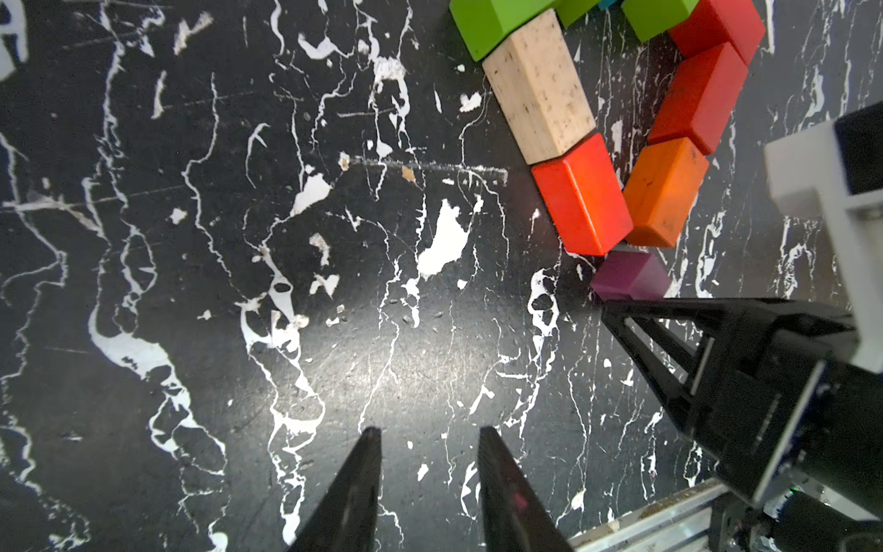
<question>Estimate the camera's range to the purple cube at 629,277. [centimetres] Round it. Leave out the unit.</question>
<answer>20</answer>
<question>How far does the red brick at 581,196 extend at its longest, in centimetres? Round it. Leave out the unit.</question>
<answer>6</answer>
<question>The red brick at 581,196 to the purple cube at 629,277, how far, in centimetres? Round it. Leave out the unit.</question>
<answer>7</answer>
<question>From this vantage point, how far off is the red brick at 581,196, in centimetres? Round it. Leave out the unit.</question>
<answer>17</answer>
